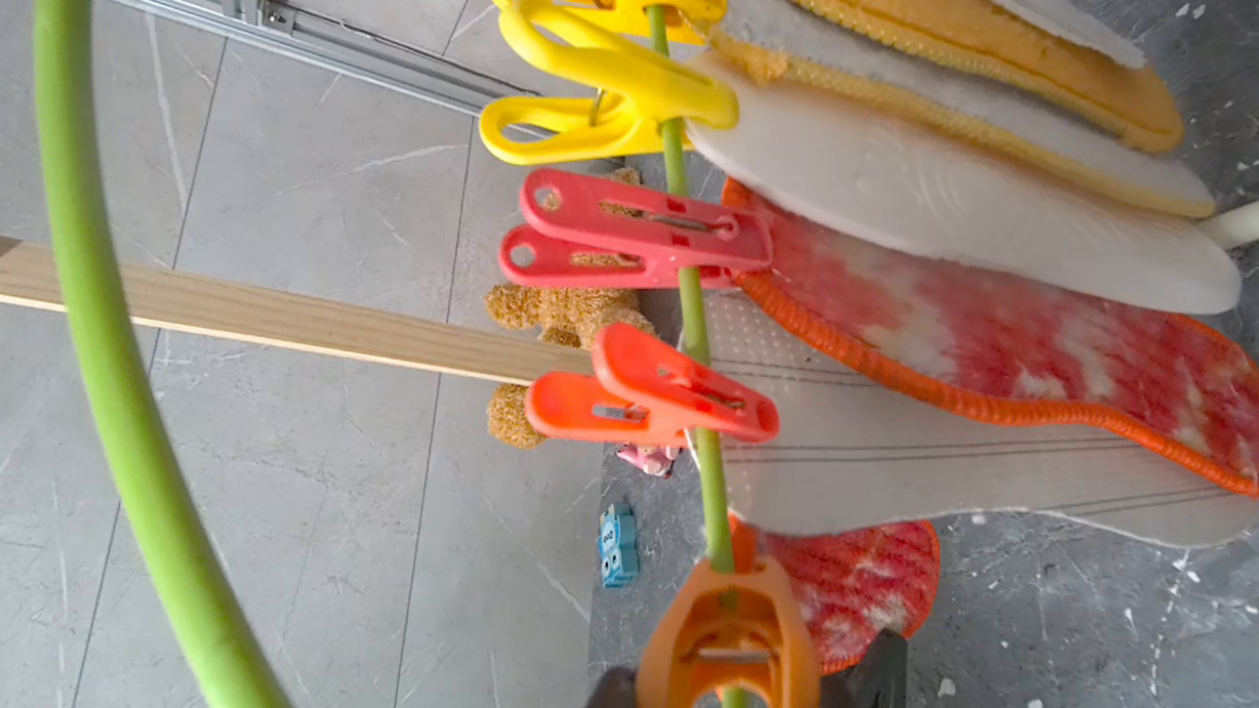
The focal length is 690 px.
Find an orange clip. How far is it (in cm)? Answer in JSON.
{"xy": [730, 635], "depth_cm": 10.1}
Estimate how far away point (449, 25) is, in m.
0.736
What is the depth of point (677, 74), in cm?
14.2
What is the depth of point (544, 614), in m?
0.778
